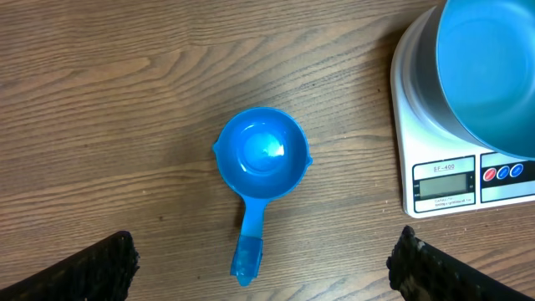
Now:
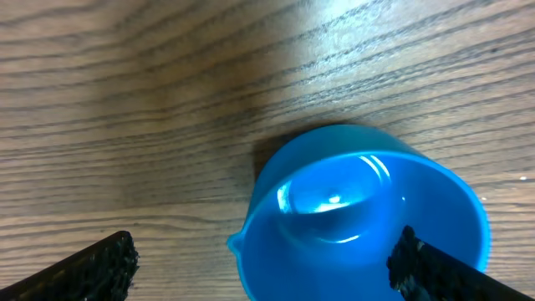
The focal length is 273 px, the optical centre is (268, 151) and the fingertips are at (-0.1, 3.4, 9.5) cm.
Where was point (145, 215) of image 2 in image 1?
[172, 170]
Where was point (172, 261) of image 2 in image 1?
[184, 198]
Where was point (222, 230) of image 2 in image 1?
[211, 176]
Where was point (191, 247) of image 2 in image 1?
[195, 189]
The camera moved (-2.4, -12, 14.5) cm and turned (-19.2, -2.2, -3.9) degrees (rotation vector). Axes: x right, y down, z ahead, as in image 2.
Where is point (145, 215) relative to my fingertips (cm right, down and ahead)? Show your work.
In image 1: (172, 170)
Lens distortion: small
Corrected for the turn = (172, 170) rotated by (19.2, 2.2, 3.9) degrees = (182, 71)
Disparity in y = 71 - 215 = -144 px
Pixels from centre = 71 - 151 = -80 px
Depth = (focal length * move down - pixels from centre * move ahead) / disparity = (273 * (-12) - (-80) * 14.5) / (-144) = (-3276 - (-1160)) / (-144) = -2116 / (-144) = 14.7 cm
Right of the camera = (x - centre x) * depth / focal length = (145 - 268) * 14.7 / 273 = -6.6 cm
Down from the camera = (y - centre y) * depth / focal length = (215 - 151) * 14.7 / 273 = 3.4 cm
Offset = (right, down, depth) - fingertips = (-6.6, 3.4, 14.7) - (-0.1, 3.4, 9.5) = (-6.5, 0.0, 5.2) cm
Would closing now pinch that exact spot? no
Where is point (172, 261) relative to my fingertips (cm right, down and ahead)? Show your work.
In image 1: (184, 198)
Lens distortion: small
Corrected for the turn = (184, 198) rotated by (19.2, 2.2, 3.9) degrees = (195, 100)
Disparity in y = 100 - 261 = -161 px
Pixels from centre = 100 - 151 = -51 px
Depth = (focal length * move down - pixels from centre * move ahead) / disparity = (273 * (-12) - (-51) * 14.5) / (-161) = (-3276 - (-739.5)) / (-161) = -2536.5 / (-161) = 15.8 cm
Right of the camera = (x - centre x) * depth / focal length = (172 - 268) * 15.8 / 273 = -5.6 cm
Down from the camera = (y - centre y) * depth / focal length = (261 - 151) * 15.8 / 273 = 6.4 cm
Offset = (right, down, depth) - fingertips = (-5.6, 6.4, 15.8) - (-0.1, 3.4, 9.5) = (-5.5, 3.0, 6.3) cm
Would closing now pinch that exact spot? no
